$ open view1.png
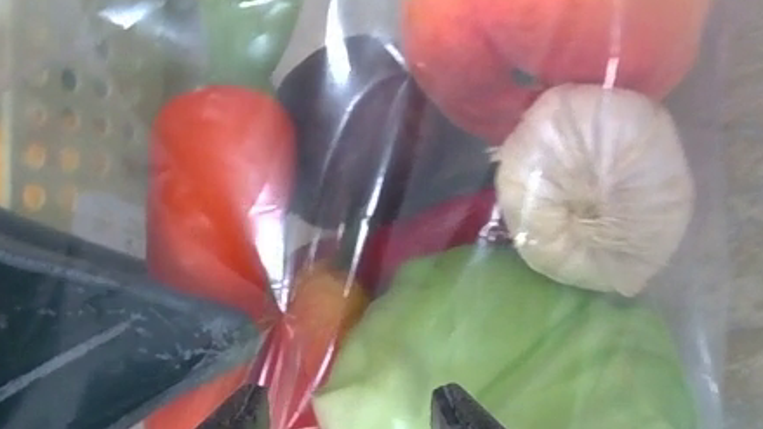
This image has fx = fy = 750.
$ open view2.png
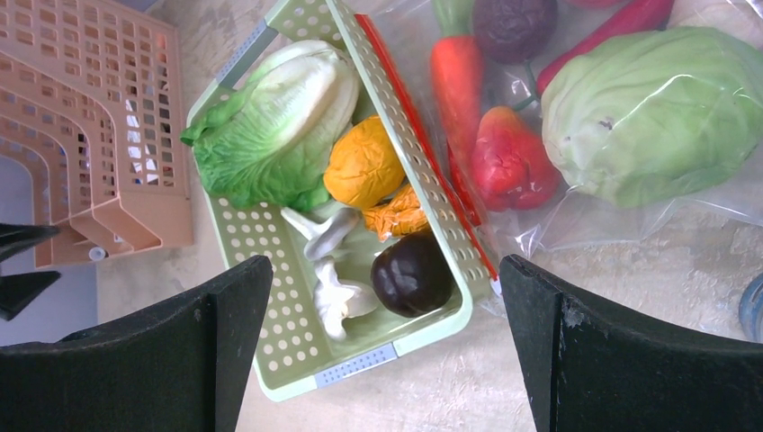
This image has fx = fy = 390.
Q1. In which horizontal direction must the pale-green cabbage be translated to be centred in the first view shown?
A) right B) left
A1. B

